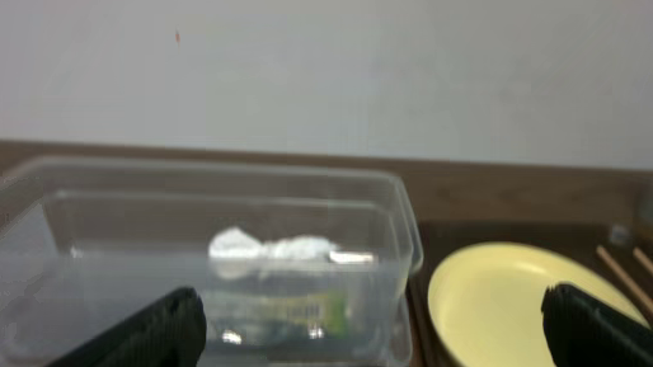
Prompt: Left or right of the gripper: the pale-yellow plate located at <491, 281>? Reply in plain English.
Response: Horizontally, the pale-yellow plate located at <491, 281> is offset from the gripper to the right.

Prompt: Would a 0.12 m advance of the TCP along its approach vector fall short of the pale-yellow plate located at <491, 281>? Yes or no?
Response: yes

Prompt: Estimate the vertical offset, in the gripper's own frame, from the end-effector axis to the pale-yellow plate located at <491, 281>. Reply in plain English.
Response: The gripper's vertical error to the pale-yellow plate located at <491, 281>, expressed in its own frame, is 0.207 m down.

